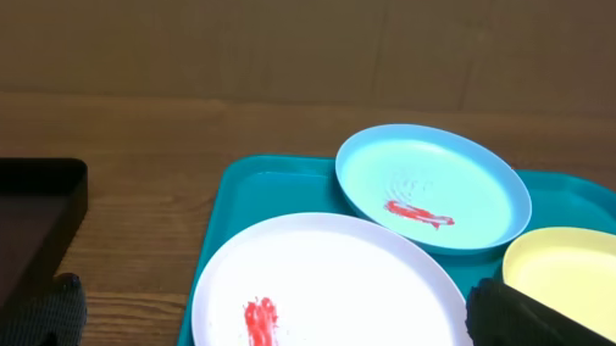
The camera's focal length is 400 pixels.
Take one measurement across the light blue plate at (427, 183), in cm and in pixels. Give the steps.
Actual size ≈ 18.4 cm
Edges: (346, 140), (520, 233)
Apparent size = √((520 − 346)² + (233 − 140)²) = 197 px
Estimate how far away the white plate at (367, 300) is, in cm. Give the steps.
Actual size ≈ 18.7 cm
Edges: (195, 293), (460, 293)
Apparent size = 460 − 195 = 265 px
Distance from the camera = focal length × actual size ÷ apparent size = 400 × 18.7 ÷ 265 = 28.2 cm
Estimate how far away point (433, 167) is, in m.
0.440
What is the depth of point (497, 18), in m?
0.568
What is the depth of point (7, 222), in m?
0.344
